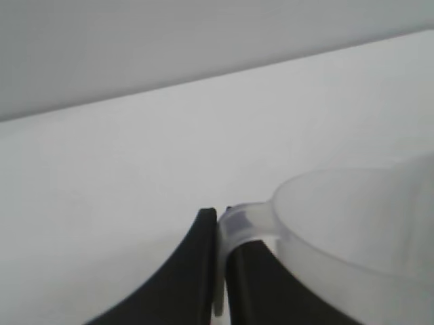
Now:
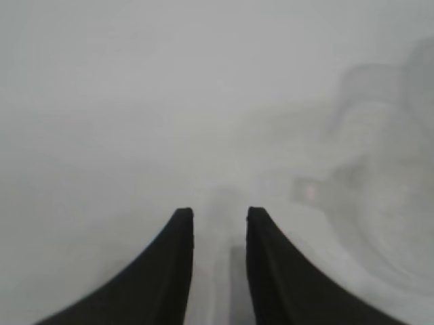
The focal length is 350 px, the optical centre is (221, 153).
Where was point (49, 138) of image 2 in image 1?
out of view
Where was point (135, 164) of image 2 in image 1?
out of view
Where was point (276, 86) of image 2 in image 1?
hidden
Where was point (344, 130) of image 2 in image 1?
hidden
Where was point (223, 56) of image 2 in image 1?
[149, 212]
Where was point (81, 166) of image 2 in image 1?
out of view
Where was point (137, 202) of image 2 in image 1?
out of view
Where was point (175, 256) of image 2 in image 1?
on the gripper
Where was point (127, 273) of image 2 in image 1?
on the gripper
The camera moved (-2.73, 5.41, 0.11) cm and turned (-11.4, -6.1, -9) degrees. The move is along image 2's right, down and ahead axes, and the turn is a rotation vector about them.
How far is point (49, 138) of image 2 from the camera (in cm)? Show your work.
In image 1: out of view, so can't triangulate
Depth by eye ≈ 20.0 cm
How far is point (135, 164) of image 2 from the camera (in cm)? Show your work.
In image 1: out of view, so can't triangulate
Depth by eye ≈ 19.1 cm
